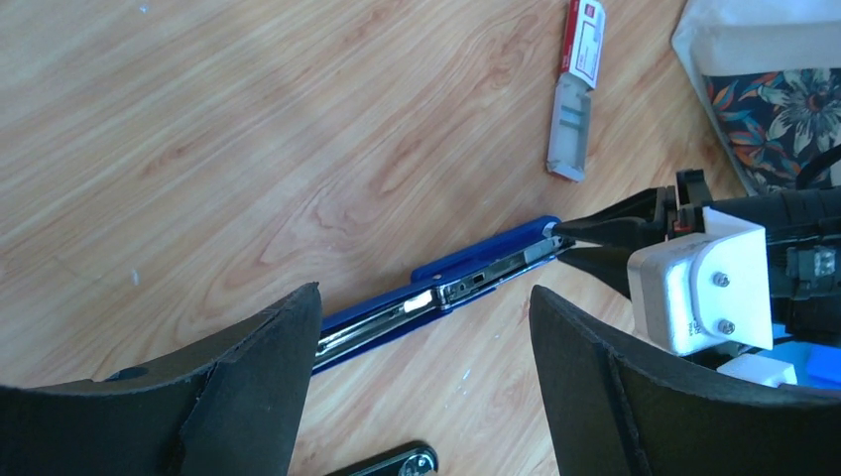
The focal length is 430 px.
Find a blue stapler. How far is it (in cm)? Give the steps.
Location: (465, 275)
Edge pixels: (422, 267), (445, 314)
Span in the image = sqrt((445 - 422)^2 + (314 - 267)^2) = 52 px
Physical span ≈ 3.5 cm
Distance = focal length * physical span / span in the image = 430 * 3.5 / 52 = 28.9 cm
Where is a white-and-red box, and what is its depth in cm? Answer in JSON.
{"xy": [579, 84], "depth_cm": 36.5}
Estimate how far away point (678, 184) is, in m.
0.270
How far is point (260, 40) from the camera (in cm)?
22.9
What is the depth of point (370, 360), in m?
0.272
